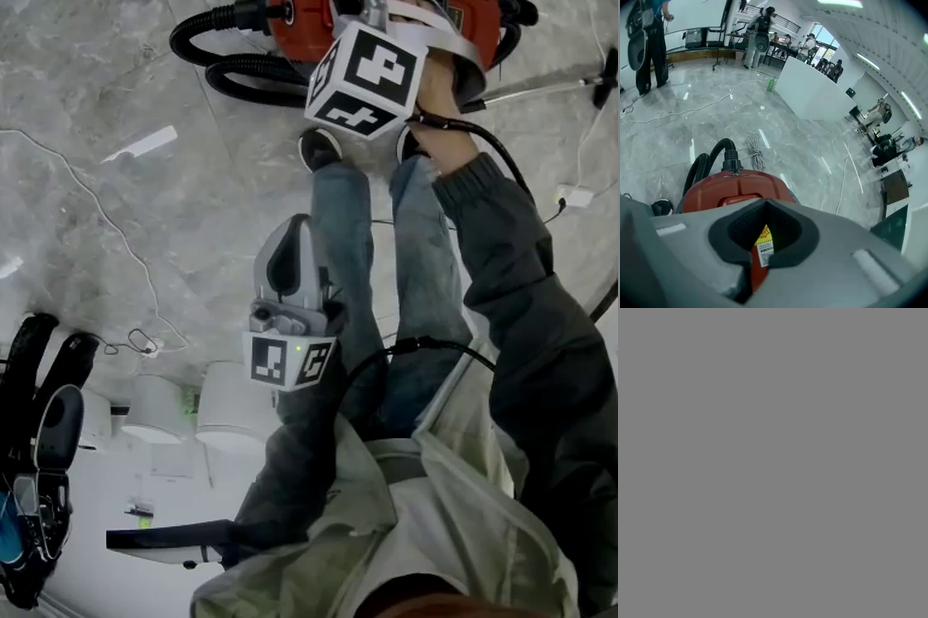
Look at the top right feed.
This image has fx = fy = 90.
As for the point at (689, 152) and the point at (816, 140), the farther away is the point at (816, 140).
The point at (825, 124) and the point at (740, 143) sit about one hundred forty-two centimetres from each other.
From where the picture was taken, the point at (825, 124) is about one hundred thirty-nine centimetres away.
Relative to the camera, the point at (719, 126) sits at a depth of sixty-three centimetres.
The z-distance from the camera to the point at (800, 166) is seventy-four centimetres.
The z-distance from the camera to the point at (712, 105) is seventy centimetres.
